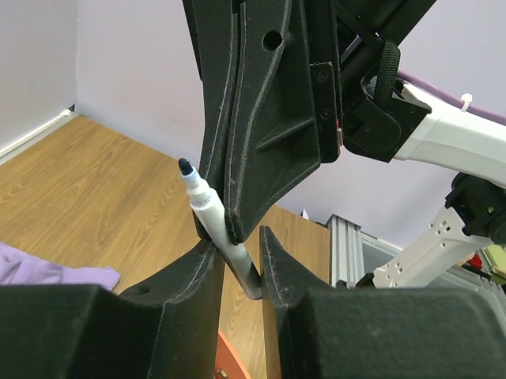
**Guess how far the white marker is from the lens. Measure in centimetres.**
approx. 10 cm

